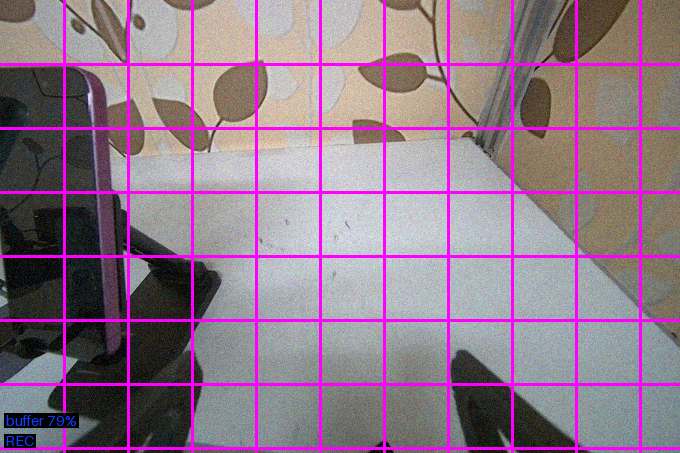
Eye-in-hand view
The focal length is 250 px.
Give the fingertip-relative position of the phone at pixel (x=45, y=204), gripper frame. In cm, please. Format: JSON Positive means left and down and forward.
{"left_cm": 14.8, "down_cm": -3.3, "forward_cm": 6.4}

